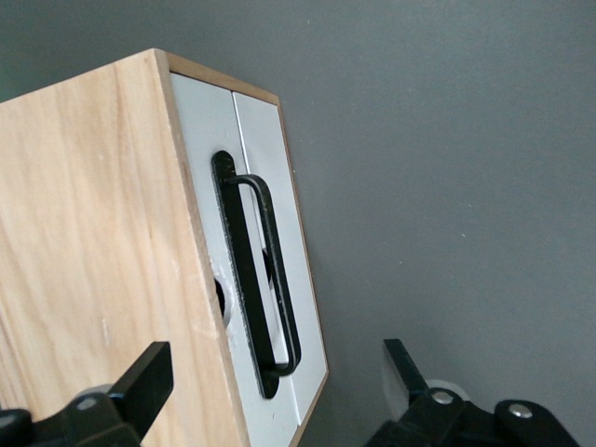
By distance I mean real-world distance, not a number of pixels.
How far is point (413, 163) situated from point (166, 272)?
27.3cm

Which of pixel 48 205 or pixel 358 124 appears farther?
pixel 358 124

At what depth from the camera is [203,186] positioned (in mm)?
252

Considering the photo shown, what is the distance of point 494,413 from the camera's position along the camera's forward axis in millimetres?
103

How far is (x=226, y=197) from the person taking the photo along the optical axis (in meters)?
0.271

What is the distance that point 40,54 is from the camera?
0.519m

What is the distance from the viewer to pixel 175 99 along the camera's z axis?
23.3 centimetres

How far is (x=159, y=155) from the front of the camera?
0.231 meters

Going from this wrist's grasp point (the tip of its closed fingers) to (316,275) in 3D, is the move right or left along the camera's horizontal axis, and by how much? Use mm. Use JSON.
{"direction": "right", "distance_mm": 29}

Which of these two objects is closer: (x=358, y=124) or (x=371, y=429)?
(x=358, y=124)

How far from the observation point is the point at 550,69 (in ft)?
1.092

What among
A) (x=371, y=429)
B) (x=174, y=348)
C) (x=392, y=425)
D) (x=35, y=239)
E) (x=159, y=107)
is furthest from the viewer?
(x=371, y=429)

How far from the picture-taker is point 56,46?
50.7cm

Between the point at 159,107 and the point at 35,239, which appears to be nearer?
the point at 159,107

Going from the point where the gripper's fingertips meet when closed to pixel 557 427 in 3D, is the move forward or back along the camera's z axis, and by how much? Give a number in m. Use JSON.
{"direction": "back", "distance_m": 0.072}

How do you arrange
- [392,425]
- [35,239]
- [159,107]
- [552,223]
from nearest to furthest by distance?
[392,425], [159,107], [35,239], [552,223]

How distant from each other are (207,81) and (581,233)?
372 mm

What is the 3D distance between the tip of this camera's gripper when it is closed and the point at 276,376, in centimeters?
15.1

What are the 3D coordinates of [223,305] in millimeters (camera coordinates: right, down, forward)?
(-56, 56, 257)

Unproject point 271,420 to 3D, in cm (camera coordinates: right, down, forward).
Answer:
(-2.5, 16.3, 30.2)

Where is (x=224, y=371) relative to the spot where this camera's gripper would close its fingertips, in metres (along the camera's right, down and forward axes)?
(-0.042, 0.036, 0.083)

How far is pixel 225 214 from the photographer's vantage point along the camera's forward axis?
269 mm

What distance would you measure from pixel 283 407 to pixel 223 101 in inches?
10.75

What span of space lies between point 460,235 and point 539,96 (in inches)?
5.94

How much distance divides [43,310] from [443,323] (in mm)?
394

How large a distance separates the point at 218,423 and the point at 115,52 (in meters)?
0.475

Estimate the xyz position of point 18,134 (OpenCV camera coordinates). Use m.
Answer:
(-0.212, -0.070, 0.268)
